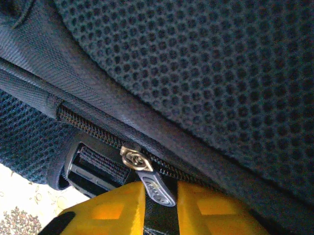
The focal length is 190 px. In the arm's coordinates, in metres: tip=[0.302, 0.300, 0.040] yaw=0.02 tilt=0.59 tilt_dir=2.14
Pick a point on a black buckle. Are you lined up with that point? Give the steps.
Black buckle: at (93, 169)
Where the gripper would land: (160, 190)
Offset right in the picture ≈ -0.032 m
Offset up in the picture ≈ 0.011 m
Picture right, in the arm's axes = (cos(yaw), sin(yaw)) = (cos(0.02), sin(0.02)) = (1.000, 0.020)
Picture up, in the arm's axes = (-sin(yaw), cos(yaw)) = (-0.020, 1.000)
Move = offset right * picture right + offset up * picture up = -0.032 * (1.000, 0.020) + 0.011 * (-0.020, 1.000) = (-0.032, 0.010) m
Goal = tip + move = (0.302, 0.300) + (-0.032, 0.010) = (0.270, 0.310) m
Distance to move = sqrt((-0.032)^2 + 0.010^2) = 0.034 m
Lined up (within 0.02 m)? 0.034 >= 0.02, so no
